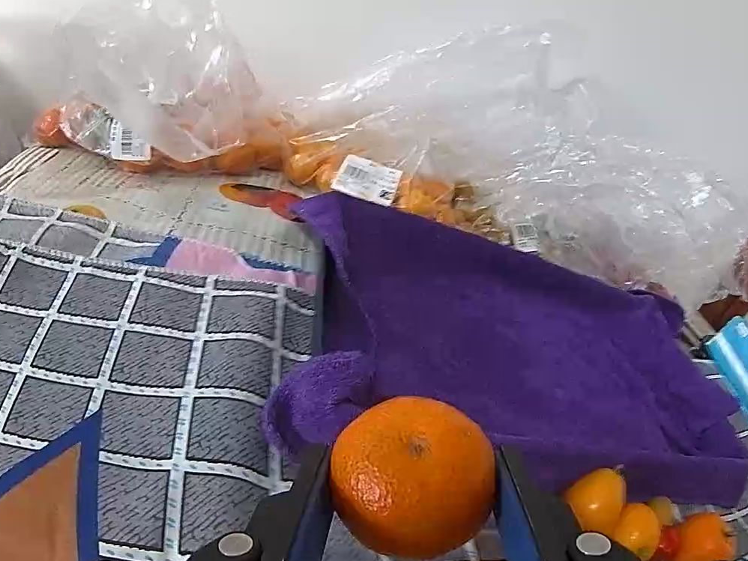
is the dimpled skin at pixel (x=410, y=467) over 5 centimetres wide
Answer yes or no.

no

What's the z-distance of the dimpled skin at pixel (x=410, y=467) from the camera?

9.9 centimetres

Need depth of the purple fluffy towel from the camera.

32.6 centimetres

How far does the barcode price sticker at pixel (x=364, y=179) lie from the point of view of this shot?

38.5 centimetres

